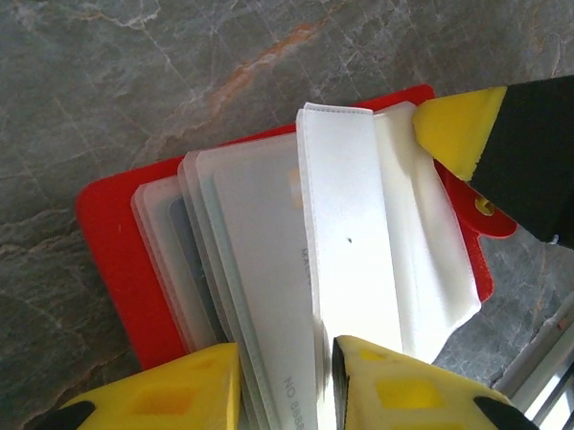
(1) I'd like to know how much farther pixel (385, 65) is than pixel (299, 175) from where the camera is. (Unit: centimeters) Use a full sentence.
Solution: The distance from the camera to pixel (385, 65) minus the distance to pixel (299, 175) comes out to 5.5 centimeters.
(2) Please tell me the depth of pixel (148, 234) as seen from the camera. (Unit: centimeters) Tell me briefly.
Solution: Pixel (148, 234) appears at a camera distance of 9.1 centimeters.
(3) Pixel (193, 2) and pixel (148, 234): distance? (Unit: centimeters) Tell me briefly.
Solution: Pixel (193, 2) and pixel (148, 234) sit about 7.2 centimeters from each other.
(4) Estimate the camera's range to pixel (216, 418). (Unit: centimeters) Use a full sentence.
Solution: Seen from the camera, pixel (216, 418) lies at a depth of 6.0 centimeters.
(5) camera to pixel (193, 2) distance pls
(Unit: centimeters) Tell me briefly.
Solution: Measured from the camera, pixel (193, 2) is 11.3 centimeters away.
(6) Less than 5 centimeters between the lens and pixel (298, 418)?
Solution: No
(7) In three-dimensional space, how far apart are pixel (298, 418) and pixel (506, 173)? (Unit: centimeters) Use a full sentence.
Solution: The direct distance between pixel (298, 418) and pixel (506, 173) works out to 10.6 centimeters.
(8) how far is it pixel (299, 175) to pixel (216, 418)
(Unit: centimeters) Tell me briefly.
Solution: Pixel (299, 175) and pixel (216, 418) are 6.4 centimeters apart.
